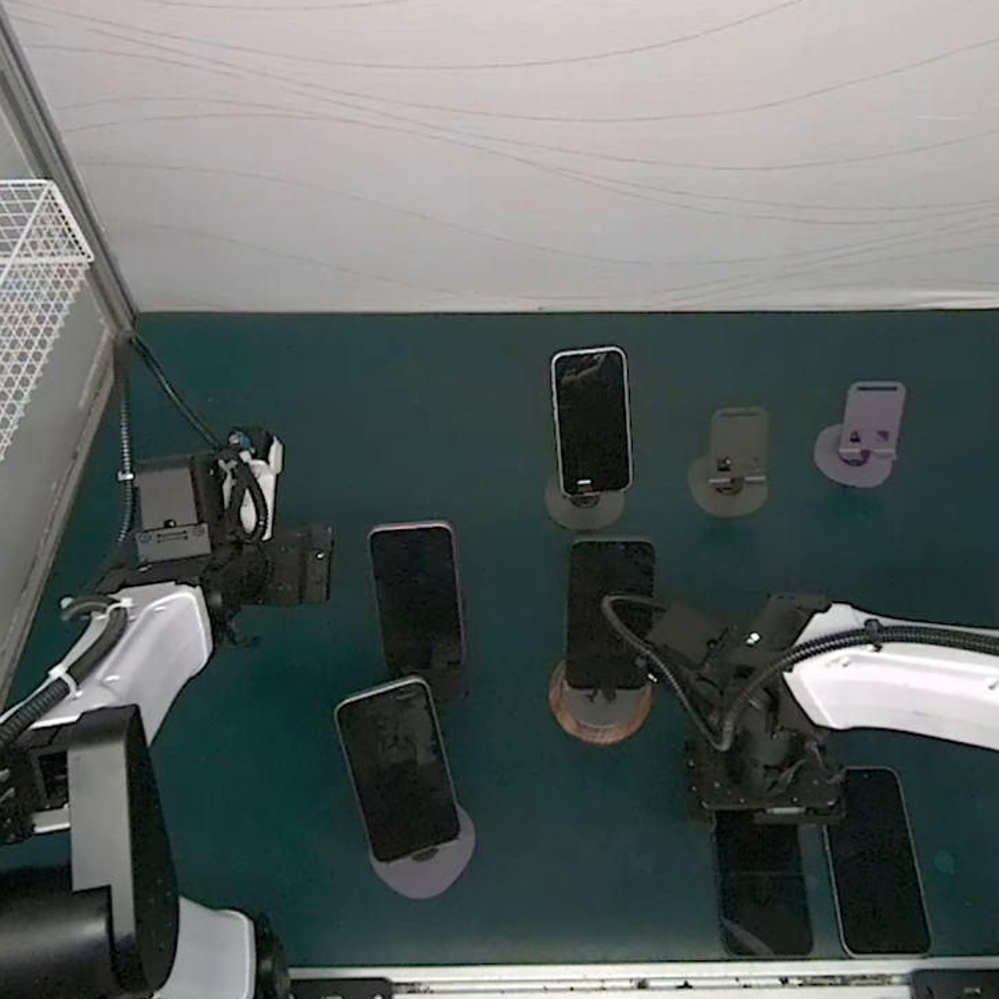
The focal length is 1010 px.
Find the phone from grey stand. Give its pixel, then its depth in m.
(867, 829), 0.838 m
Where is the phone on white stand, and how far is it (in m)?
(594, 445), 1.011 m
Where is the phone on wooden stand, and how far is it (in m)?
(611, 594), 0.796 m
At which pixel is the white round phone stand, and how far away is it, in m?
(571, 511), 1.069 m
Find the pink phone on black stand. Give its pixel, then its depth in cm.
(422, 629), 86.9 cm
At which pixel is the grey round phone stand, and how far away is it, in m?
(728, 478), 1.039 m
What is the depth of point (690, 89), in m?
1.033
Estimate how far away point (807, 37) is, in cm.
98.4
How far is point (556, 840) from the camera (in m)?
0.850
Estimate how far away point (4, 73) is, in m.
0.989
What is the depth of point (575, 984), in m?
0.784
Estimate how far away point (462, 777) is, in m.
0.910
